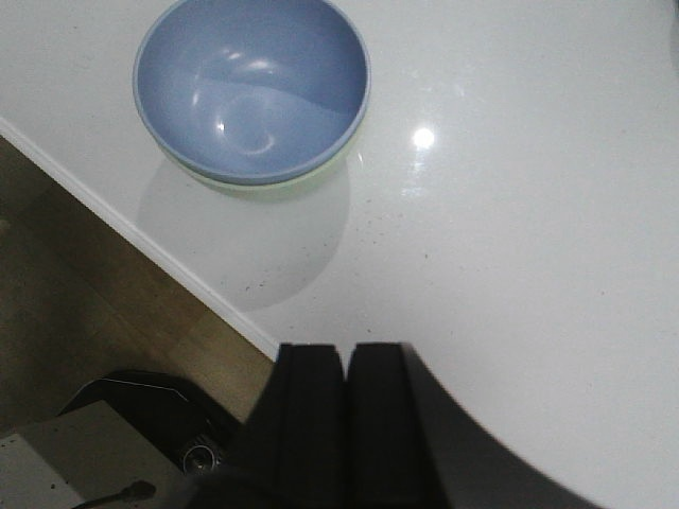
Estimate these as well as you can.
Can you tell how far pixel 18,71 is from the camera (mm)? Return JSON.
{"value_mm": 391}
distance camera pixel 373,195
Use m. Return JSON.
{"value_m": 0.354}
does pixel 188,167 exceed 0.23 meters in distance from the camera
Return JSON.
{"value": true}
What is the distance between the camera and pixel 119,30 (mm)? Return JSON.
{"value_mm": 405}
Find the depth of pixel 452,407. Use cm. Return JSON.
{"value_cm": 8.9}
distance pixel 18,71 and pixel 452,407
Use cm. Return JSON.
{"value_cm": 42.4}
